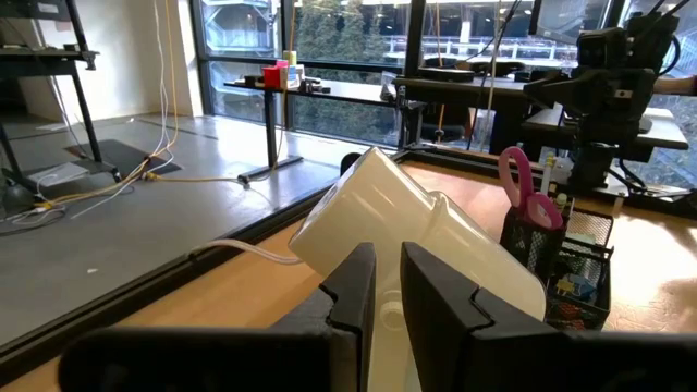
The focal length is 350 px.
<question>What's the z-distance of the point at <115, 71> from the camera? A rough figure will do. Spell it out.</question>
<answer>fourteen feet</answer>
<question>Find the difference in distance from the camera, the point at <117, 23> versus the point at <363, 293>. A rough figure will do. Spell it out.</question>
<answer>thirteen feet</answer>
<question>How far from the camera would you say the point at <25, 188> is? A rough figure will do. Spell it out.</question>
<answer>eight feet</answer>
